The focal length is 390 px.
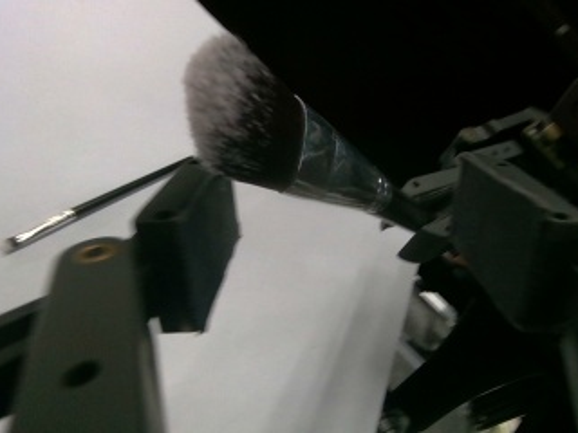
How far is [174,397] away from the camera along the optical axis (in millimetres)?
197

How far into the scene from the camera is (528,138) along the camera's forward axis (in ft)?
0.64

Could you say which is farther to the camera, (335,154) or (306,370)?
(306,370)

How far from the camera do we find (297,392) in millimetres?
240

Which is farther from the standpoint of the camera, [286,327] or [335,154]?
[286,327]

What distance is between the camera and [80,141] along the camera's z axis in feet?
0.87

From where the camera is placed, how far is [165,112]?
0.34 metres

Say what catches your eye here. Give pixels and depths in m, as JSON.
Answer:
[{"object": "thin dark brush", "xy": [94, 206], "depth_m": 0.239}, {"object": "silver ferrule", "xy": [338, 172], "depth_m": 0.083}]

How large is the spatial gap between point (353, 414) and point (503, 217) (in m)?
0.21

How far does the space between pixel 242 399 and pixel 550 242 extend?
0.622 feet

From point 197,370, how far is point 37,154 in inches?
6.15

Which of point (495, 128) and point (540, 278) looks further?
point (495, 128)

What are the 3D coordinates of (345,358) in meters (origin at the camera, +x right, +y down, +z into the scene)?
(0.042, 0.103, 0.282)

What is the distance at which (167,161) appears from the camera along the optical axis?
0.30 m

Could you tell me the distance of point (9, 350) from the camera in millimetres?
66

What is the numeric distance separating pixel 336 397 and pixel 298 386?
0.03 m

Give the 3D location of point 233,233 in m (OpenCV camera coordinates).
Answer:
(-0.014, 0.005, 0.105)

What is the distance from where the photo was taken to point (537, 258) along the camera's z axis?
0.07m
